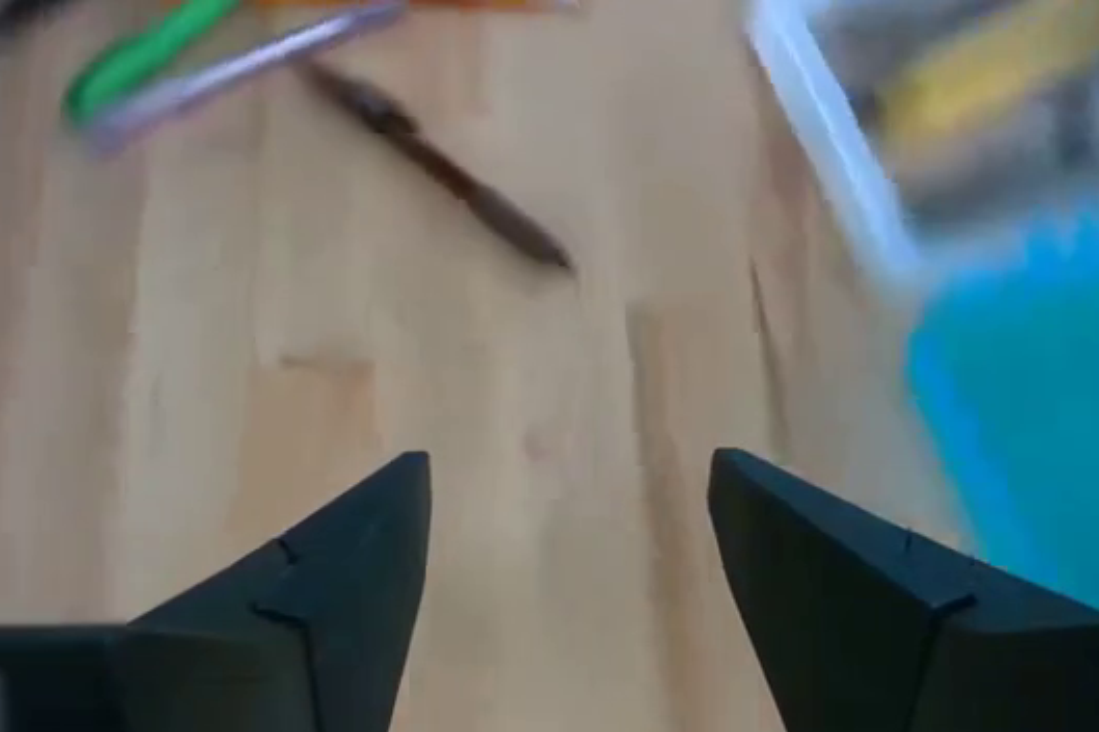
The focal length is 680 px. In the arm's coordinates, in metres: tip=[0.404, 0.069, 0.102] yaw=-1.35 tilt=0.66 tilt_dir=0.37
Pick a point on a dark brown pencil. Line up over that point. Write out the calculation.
Dark brown pencil: pixel (443, 169)
Spot straight below the gripper: (595, 530)
Error right in the image ≈ -0.050 m
Error up in the image ≈ 0.125 m
Image right, in the arm's axes = (cos(yaw), sin(yaw)) = (cos(-1.35), sin(-1.35)) = (0.219, -0.976)
Image up, in the arm's axes = (-sin(yaw), cos(yaw)) = (0.976, 0.219)
Move = error right × image right + error up × image up = -0.050 × (0.219, -0.976) + 0.125 × (0.976, 0.219) = (0.111, 0.076) m
Target = tip + move = (0.404, 0.069) + (0.111, 0.076) = (0.515, 0.145) m
Length of the move = √(0.111² + 0.076²) = 0.135 m
Lined up before moving (within 0.02 m)? 0.135 ≥ 0.02, so no
